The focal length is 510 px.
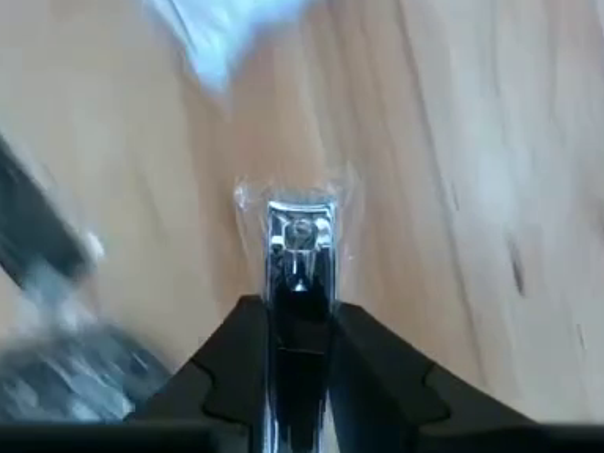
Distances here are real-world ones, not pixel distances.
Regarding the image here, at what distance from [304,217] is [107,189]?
3.90 inches

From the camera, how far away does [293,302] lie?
0.320ft

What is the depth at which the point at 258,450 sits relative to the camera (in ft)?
0.260

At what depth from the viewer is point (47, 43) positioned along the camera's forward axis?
17.7 cm

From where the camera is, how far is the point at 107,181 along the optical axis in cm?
17.4

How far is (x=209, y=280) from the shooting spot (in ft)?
0.557

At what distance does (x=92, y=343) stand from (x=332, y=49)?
129 mm

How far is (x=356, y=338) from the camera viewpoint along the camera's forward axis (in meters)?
0.083

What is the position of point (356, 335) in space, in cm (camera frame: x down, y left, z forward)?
(1.8, -0.9, 8.5)

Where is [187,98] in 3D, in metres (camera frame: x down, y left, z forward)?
(-0.044, 0.039, 0.172)

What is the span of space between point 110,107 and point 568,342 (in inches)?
6.53

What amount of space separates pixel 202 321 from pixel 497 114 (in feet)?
0.377

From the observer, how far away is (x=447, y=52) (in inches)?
6.48

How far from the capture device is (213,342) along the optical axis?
8.0cm

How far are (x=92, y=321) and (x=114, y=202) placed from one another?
43mm

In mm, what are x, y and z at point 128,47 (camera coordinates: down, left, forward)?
(-63, 61, 174)

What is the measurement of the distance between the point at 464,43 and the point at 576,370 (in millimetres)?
105

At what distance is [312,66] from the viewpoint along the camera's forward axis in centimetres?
16.8
